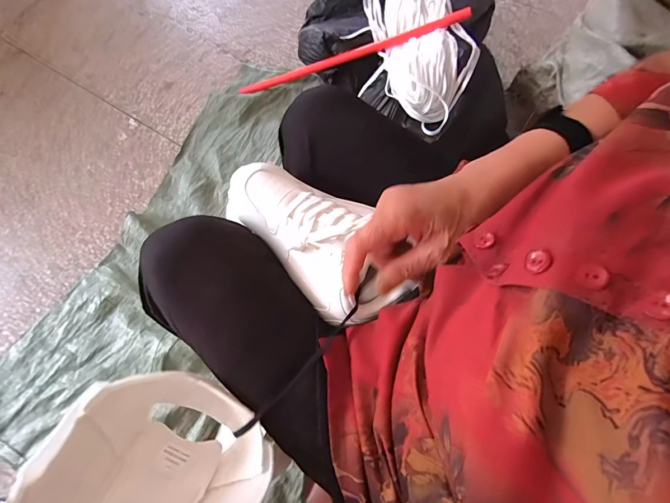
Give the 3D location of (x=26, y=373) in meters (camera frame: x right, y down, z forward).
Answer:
(-0.668, 0.260, 0.829)

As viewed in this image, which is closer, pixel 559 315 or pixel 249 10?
pixel 559 315

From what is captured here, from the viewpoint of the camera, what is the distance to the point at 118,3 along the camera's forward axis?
1199mm

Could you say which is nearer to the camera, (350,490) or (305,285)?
(350,490)

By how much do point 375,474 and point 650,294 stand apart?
242 mm

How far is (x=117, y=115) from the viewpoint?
1051mm

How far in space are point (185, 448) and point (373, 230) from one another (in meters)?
0.28

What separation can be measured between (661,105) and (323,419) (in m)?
0.33

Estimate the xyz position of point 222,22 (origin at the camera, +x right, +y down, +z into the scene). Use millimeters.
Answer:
(-360, -732, 1160)

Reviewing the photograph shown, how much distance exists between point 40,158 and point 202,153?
447 mm

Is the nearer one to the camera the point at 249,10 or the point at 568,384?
the point at 568,384

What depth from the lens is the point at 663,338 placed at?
15.3 centimetres

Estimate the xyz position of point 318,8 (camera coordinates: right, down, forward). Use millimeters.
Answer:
(-46, -664, 987)

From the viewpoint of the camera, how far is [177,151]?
3.318 ft

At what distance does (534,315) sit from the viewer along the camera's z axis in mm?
177

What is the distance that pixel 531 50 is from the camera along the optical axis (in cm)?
108.5

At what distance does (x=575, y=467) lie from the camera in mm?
152

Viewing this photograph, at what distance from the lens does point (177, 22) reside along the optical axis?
1.17 m

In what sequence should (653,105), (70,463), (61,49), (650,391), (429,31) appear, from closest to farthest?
(650,391) → (653,105) → (70,463) → (429,31) → (61,49)

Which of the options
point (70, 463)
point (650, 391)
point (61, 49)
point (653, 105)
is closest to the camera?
point (650, 391)

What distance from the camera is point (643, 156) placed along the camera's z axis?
18.9cm

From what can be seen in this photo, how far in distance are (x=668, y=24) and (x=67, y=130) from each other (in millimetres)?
1425

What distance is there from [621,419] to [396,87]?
30.12 inches
